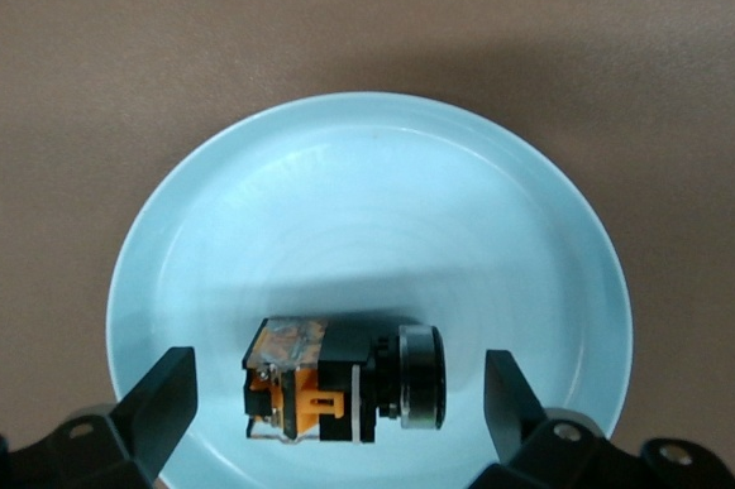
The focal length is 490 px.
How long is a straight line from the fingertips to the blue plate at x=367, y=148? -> The blue plate at x=367, y=148 is 3in away.
